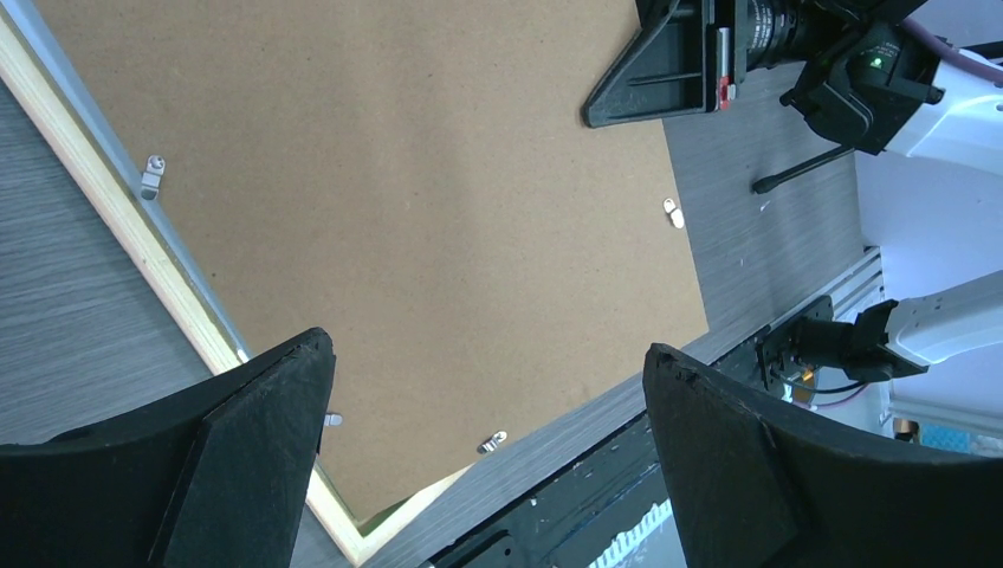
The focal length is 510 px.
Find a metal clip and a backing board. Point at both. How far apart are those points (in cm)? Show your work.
Metal clip: pixel (155, 162), depth ≈ 27.4 cm
Backing board: pixel (399, 192), depth ≈ 31.4 cm
Gap across the image ≈ 12.5 cm
Depth gap = 31.4 - 27.4 = 4.0 cm
Total distance = sqrt(gap across the image^2 + depth gap^2) = sqrt(12.5^2 + 4.0^2) = 13.1 cm
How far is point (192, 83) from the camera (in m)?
0.275
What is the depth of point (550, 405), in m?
0.386
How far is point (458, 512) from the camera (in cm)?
41.1
